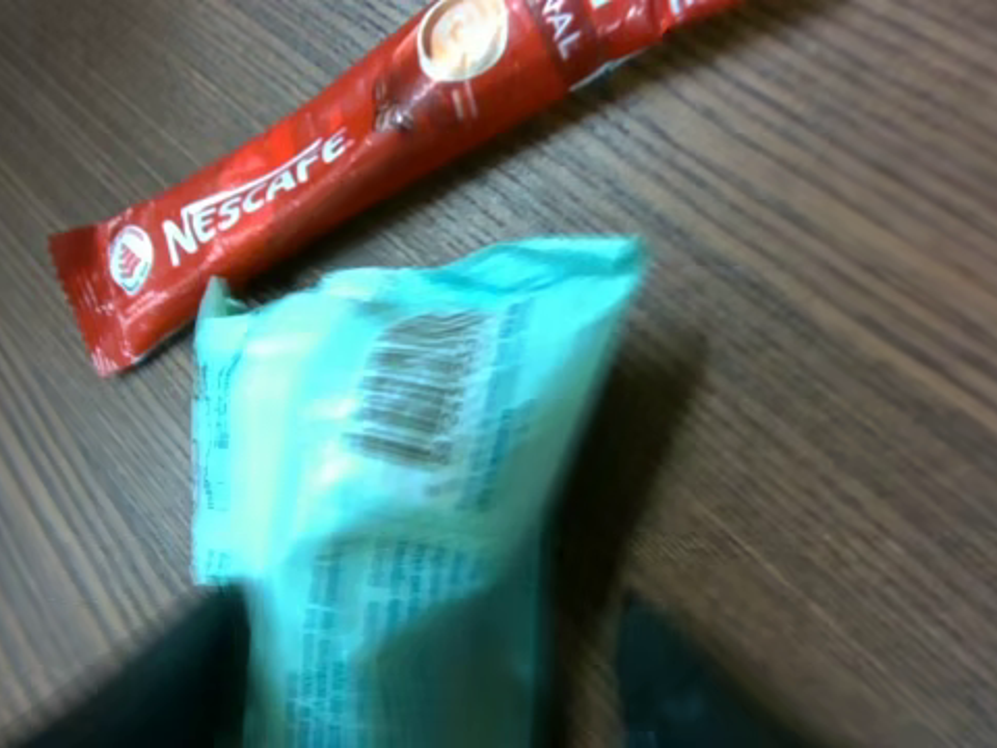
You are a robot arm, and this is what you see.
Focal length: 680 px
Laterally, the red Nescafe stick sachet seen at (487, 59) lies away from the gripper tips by 10 millimeters right.
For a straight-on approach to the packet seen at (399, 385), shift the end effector 3 millimeters left and 35 millimeters up.
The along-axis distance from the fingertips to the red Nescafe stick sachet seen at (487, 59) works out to 46 millimeters.
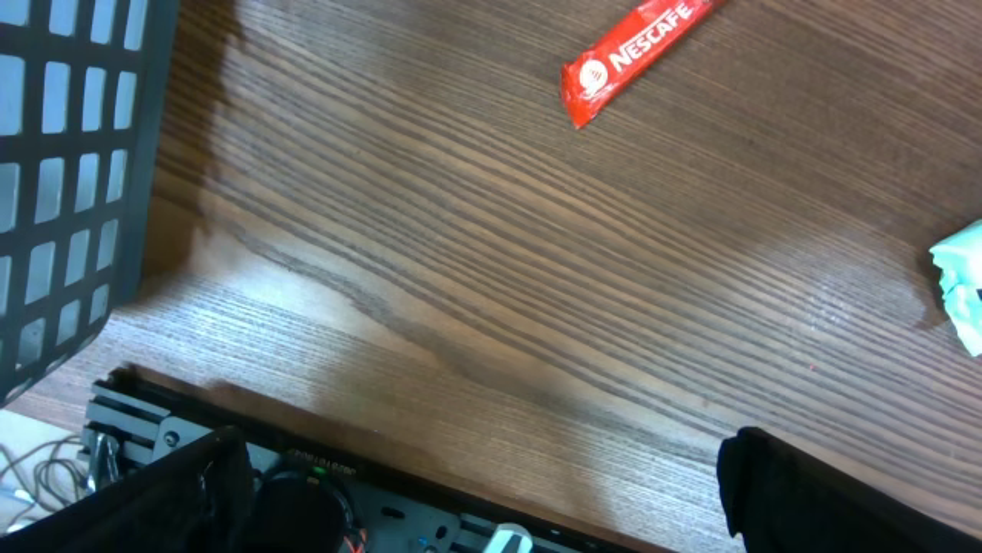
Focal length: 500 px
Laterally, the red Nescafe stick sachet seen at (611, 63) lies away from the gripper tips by 64 millimeters right.
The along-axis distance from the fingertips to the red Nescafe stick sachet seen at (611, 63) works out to 220 millimeters.
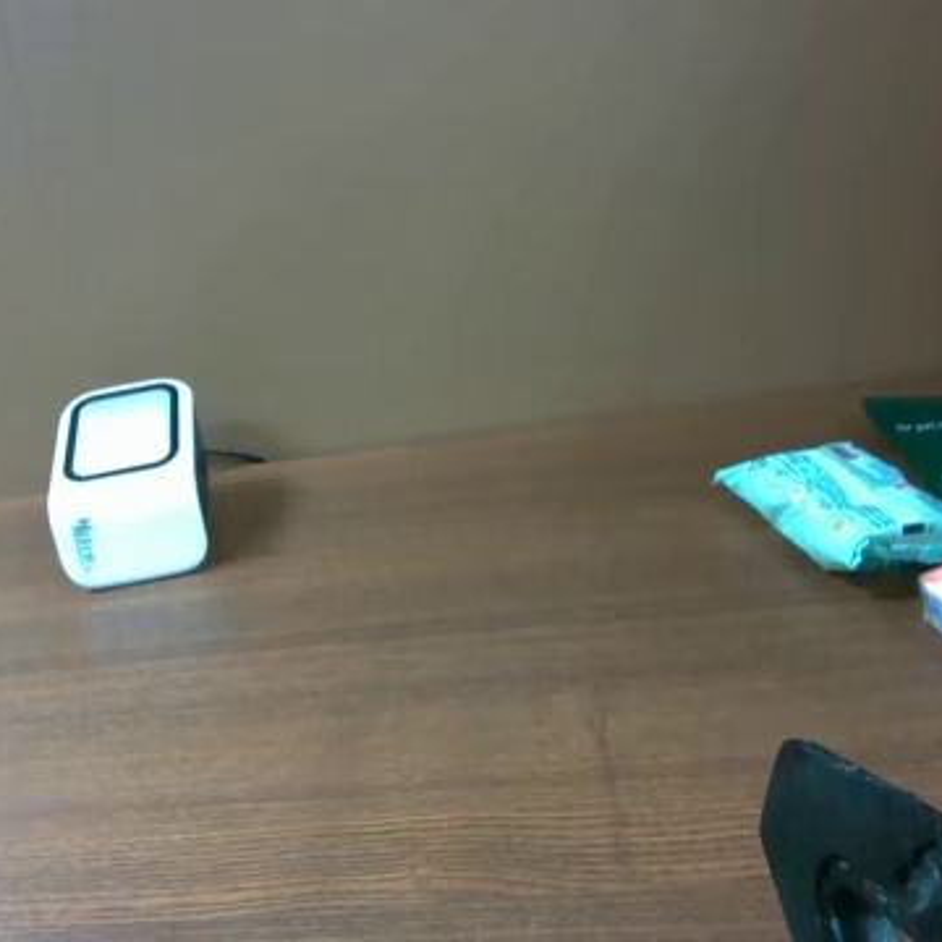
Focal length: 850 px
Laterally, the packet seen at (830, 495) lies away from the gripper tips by 233 millimeters right.
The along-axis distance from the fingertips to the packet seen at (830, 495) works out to 305 millimeters.
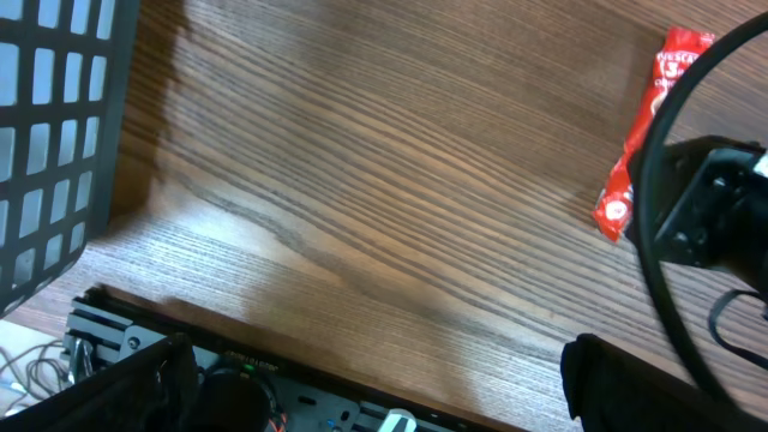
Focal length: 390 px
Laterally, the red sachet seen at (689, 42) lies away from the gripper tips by 212 millimeters right.
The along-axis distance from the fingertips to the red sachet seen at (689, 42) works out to 224 millimeters.
